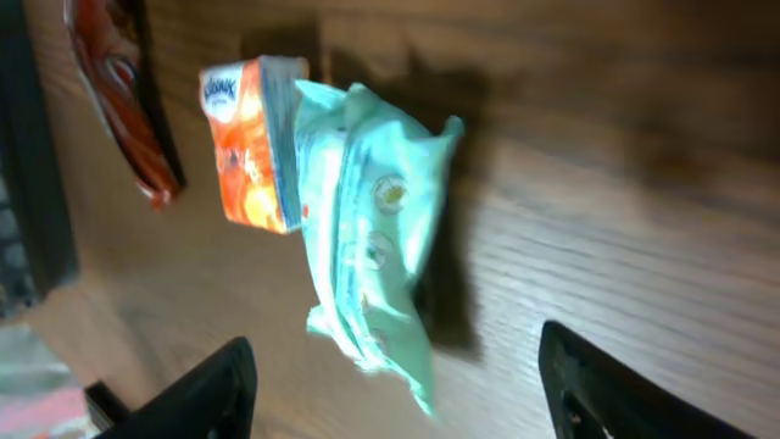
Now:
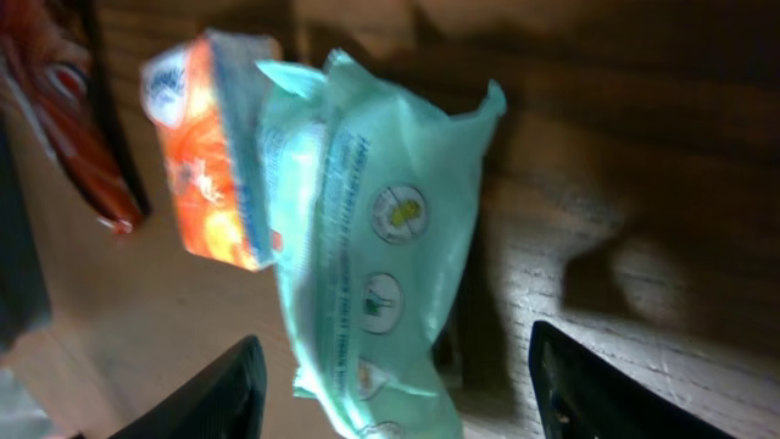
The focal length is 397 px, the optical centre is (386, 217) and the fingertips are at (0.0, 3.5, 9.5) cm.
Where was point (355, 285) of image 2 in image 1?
[360, 239]
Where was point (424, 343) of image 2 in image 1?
[405, 280]
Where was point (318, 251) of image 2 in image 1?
[337, 218]
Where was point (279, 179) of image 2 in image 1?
[309, 168]
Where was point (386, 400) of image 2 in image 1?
[377, 317]
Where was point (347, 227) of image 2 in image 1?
[357, 202]
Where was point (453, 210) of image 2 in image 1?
[428, 195]
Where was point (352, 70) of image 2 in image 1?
[366, 94]
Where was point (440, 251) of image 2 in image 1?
[418, 220]
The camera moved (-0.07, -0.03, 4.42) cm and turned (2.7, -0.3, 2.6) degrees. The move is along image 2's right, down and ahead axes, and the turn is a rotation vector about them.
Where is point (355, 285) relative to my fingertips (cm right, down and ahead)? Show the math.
In image 1: (360, 239)
Lens distortion: small
With the camera's turn undone = (360, 239) rotated by (-2.7, 0.3, -2.6) degrees = (363, 259)
Disparity in y = 259 - 285 = -26 px
Pixels from centre = 259 - 217 = 42 px
Depth = (focal length * move down - pixels from centre * move ahead) / disparity = (397 * (-0.03) - 42 * 4.42) / (-26) = (-11.91 - 185.64) / (-26) = -197.55 / (-26) = 7.6 cm
Right of the camera = (x - centre x) * depth / focal length = (355 - 386) * 7.6 / 397 = -0.6 cm
Down from the camera = (y - centre y) * depth / focal length = (285 - 217) * 7.6 / 397 = 1.3 cm
Offset = (right, down, depth) - fingertips = (-0.6, 1.3, 7.6) - (0.0, 3.5, 9.5) = (-0.6, -2.2, -1.9) cm
Between the fingers? no
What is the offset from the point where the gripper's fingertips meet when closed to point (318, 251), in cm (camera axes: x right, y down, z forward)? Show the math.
In image 1: (337, 218)
Lens distortion: small
With the camera's turn undone = (337, 218) rotated by (-2.7, 0.3, -2.6) degrees = (340, 239)
Disparity in x = 340 - 318 = 22 px
Pixels from centre = 340 - 386 = -46 px
Depth = (focal length * move right - pixels from centre * move ahead) / disparity = (397 * (-0.07) - (-46) * 4.42) / 22 = (-27.79 - (-203.32)) / 22 = 175.53 / 22 = 8.0 cm
Right of the camera = (x - centre x) * depth / focal length = (318 - 386) * 8.0 / 397 = -1.4 cm
Down from the camera = (y - centre y) * depth / focal length = (251 - 217) * 8.0 / 397 = 0.7 cm
Offset = (right, down, depth) - fingertips = (-1.4, 0.7, 8.0) - (0.0, 3.5, 9.5) = (-1.4, -2.8, -1.5) cm
Between the fingers? no
